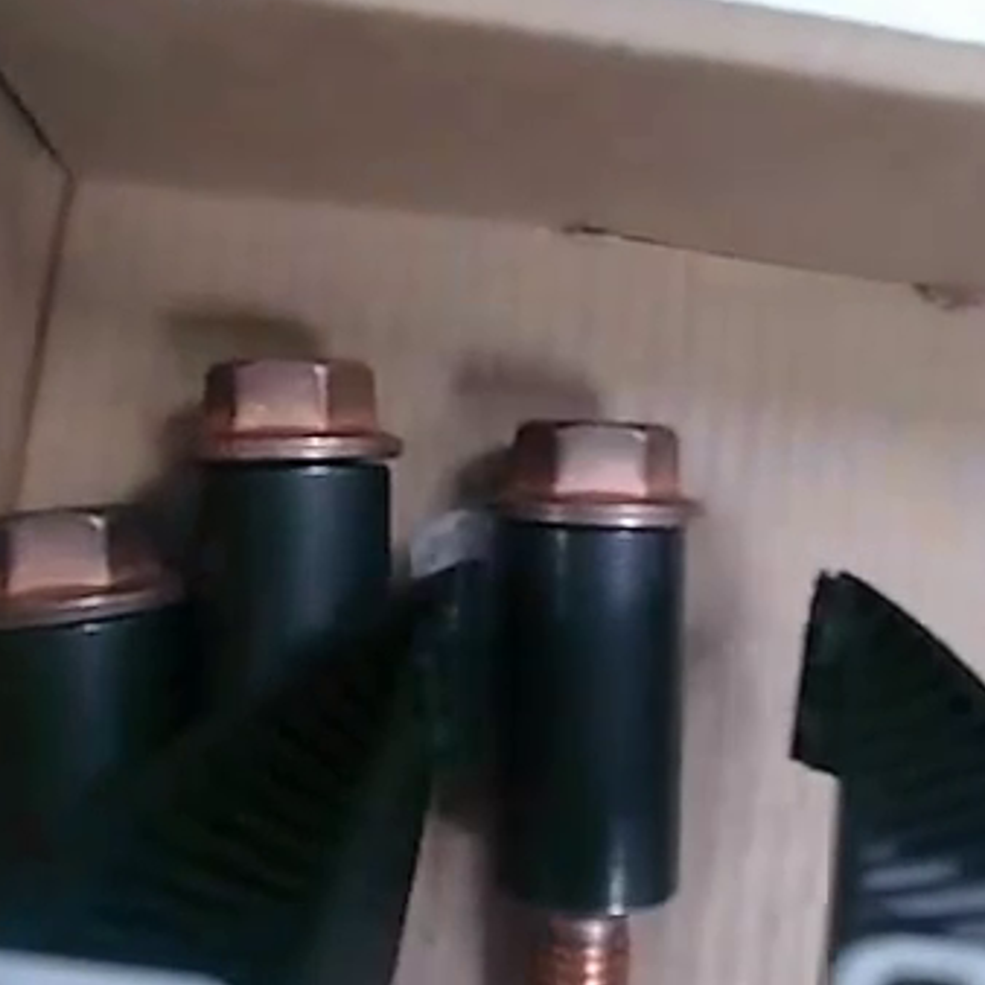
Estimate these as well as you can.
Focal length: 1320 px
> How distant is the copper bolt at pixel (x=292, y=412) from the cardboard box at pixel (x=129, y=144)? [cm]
3.1
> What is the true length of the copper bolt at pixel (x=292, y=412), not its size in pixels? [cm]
1.7
